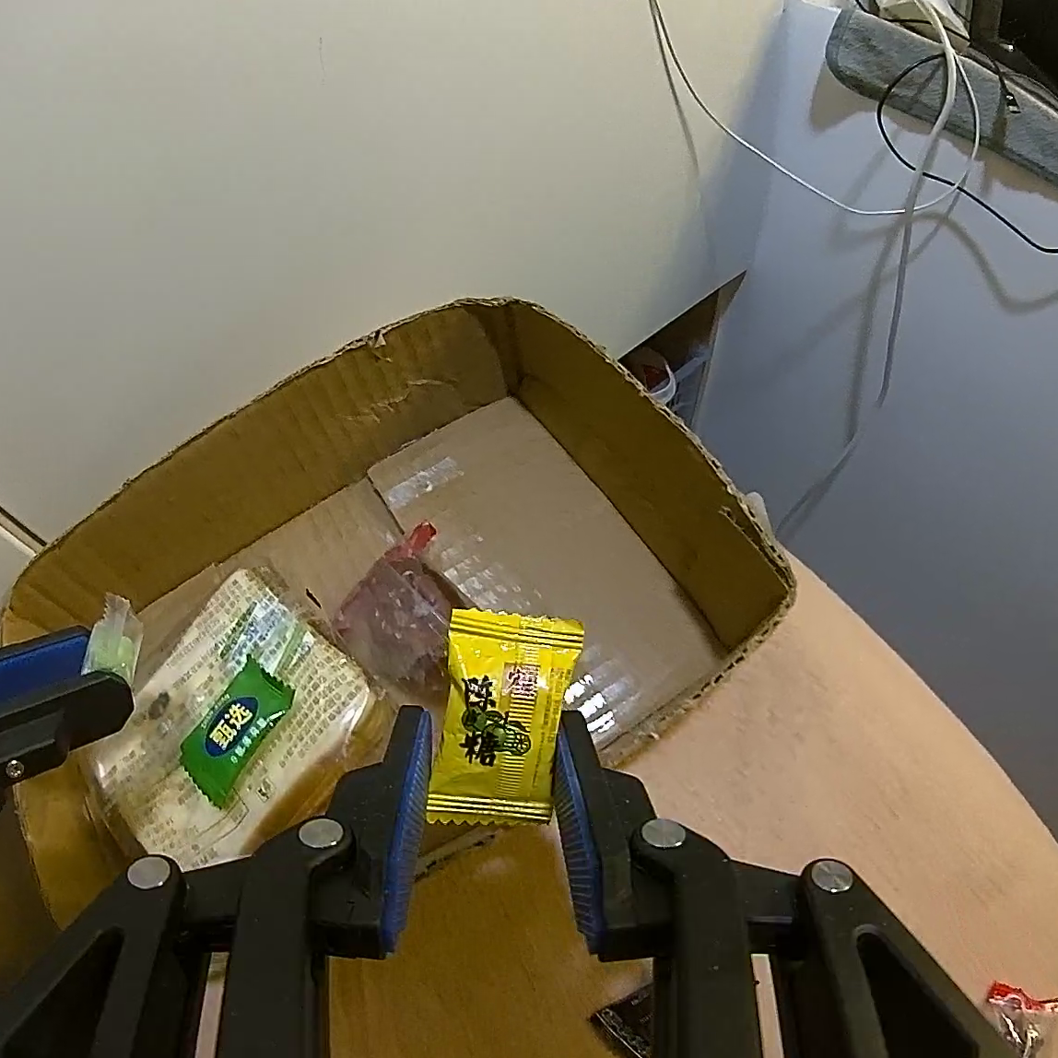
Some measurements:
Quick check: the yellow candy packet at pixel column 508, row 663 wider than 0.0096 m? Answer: yes
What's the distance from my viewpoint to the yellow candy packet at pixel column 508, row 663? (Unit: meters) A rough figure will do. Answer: 0.11 m
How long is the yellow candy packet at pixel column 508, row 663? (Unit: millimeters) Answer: 44 mm
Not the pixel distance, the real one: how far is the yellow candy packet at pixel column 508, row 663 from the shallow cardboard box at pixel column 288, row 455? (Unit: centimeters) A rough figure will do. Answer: 15 cm
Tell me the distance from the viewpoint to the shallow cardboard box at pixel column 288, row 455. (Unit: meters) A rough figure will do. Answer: 0.22 m
